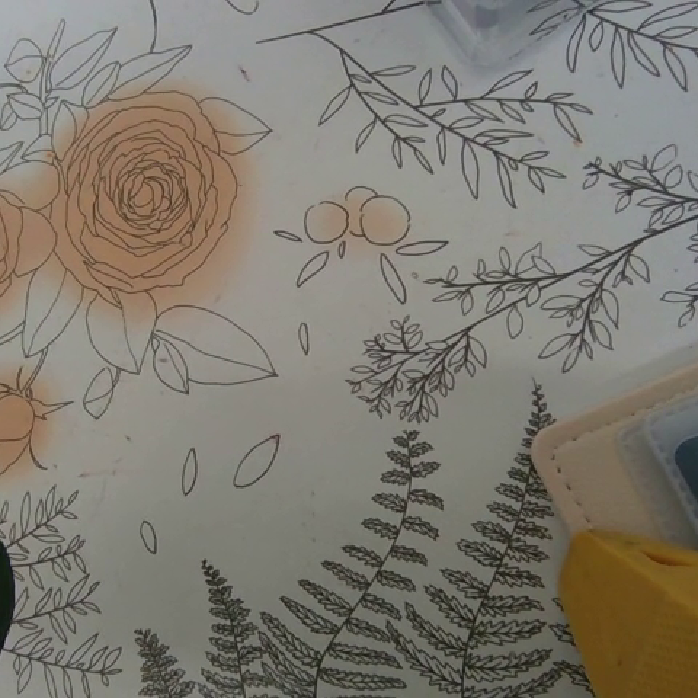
Input: For lining up with the card holder located at (604, 461), which lateral direction is correct for the gripper?
Output: right
Input: If the gripper were moved 2 cm forward, would its fingertips stop short of the card holder located at (604, 461)?
Output: no
